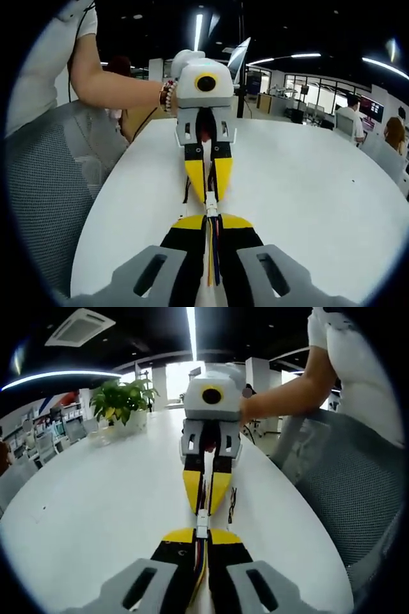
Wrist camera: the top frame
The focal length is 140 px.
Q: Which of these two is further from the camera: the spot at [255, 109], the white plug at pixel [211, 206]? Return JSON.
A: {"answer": "spot at [255, 109]"}
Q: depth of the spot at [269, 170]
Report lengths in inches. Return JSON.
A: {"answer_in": 10.1}
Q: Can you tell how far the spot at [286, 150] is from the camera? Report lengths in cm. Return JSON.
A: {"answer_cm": 34.1}
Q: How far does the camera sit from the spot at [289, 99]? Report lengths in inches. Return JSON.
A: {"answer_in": 162.7}
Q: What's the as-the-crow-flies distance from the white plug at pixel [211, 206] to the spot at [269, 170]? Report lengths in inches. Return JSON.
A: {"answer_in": 6.8}
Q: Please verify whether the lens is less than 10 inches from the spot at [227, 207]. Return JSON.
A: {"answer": true}
